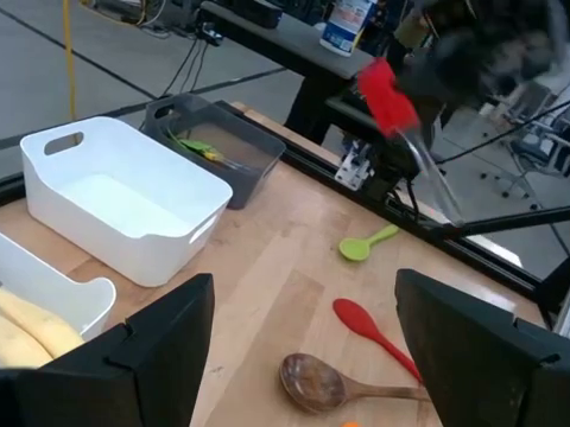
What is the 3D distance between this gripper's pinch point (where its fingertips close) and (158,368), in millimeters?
51

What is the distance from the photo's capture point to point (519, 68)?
323 millimetres

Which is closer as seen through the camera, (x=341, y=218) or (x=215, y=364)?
(x=215, y=364)

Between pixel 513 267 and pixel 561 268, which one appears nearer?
pixel 561 268

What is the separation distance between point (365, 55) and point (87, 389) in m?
1.46

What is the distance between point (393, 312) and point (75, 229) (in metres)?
0.40

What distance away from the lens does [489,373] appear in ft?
0.23

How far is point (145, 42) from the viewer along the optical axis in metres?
3.89

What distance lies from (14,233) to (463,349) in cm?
42.7

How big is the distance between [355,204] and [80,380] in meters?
0.72

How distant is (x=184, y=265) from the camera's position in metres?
0.43

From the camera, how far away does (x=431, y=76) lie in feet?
1.11

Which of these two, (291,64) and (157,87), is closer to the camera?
(291,64)

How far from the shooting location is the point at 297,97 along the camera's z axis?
1.08 m

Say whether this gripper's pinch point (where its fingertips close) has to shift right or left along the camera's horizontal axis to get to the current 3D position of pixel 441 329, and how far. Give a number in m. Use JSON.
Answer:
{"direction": "right", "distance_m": 0.029}

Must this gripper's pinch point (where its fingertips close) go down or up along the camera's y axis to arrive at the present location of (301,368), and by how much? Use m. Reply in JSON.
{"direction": "down", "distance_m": 0.124}

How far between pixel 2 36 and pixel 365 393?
11.686 ft

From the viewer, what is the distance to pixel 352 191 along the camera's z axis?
745 mm

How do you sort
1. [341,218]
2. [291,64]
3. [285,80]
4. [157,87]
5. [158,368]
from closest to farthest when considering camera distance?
[158,368] → [341,218] → [291,64] → [157,87] → [285,80]

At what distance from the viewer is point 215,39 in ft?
3.75

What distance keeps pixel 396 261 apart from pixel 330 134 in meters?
0.56

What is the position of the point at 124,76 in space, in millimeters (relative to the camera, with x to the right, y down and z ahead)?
(-1295, -1103, 3023)

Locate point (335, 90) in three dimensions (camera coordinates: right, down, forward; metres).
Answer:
(0.135, -0.331, 1.047)

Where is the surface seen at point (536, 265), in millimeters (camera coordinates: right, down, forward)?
(1965, 406, 3088)

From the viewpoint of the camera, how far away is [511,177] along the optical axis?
14.093 ft

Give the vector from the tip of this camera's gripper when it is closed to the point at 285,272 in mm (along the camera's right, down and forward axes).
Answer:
(-4, 56, 389)

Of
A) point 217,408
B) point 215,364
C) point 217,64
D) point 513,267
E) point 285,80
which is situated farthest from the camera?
point 285,80
